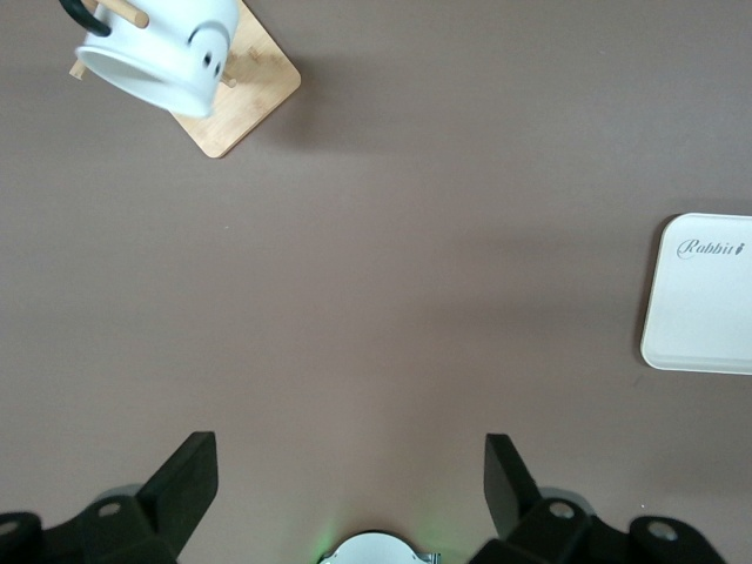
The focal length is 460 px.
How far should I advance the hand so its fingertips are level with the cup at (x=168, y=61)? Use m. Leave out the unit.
0.158

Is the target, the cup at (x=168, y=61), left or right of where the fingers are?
left

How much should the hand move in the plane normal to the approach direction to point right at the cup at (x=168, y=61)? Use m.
left 0.132, then up 0.201

